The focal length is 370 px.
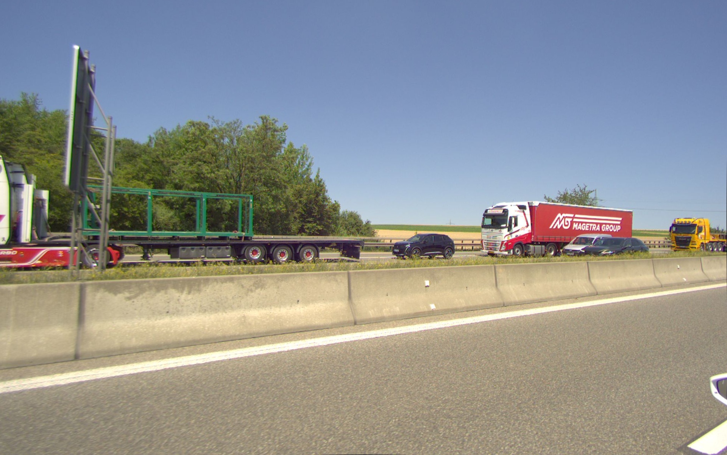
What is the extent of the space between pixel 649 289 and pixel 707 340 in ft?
18.1

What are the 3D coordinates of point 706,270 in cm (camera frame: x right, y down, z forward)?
(1224, 137, 1340)

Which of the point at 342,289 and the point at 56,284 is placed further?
the point at 342,289

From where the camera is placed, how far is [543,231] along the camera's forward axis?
1103 inches

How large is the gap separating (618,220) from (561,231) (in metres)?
8.36

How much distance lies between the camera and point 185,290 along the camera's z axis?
15.9 ft

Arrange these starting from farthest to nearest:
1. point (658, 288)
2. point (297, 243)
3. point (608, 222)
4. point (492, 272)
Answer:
1. point (608, 222)
2. point (297, 243)
3. point (658, 288)
4. point (492, 272)

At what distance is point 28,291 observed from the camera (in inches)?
162

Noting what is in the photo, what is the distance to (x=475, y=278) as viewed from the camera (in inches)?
300

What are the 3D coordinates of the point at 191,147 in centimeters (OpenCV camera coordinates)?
(-1498, -678, 3196)

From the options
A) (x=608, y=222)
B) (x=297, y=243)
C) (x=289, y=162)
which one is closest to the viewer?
(x=297, y=243)

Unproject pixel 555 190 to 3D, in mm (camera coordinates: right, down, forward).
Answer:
(30289, -6120, 59628)

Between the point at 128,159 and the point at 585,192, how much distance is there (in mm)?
58105

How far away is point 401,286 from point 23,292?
507 cm

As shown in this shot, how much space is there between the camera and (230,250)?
54.6 ft

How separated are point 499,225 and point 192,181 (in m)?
24.4

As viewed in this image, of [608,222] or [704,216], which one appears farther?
[704,216]

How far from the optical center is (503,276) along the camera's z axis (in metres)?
8.05

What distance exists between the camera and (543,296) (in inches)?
334

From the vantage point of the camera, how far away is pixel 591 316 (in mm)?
6754

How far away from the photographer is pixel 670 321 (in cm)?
643

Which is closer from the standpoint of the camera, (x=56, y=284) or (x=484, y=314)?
(x=56, y=284)

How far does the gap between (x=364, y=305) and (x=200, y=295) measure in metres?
2.49
